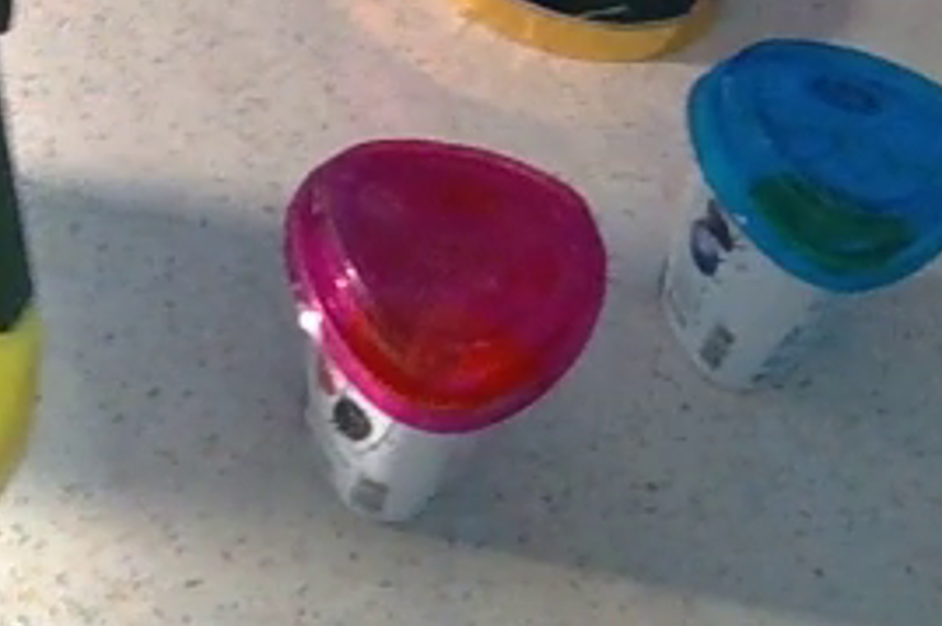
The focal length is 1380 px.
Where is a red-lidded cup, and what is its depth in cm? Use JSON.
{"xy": [446, 295], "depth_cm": 39.3}
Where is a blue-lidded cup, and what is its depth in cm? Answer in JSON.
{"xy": [817, 190], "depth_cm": 44.2}
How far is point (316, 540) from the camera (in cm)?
45.4
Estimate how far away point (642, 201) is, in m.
0.571
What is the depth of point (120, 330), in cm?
49.7
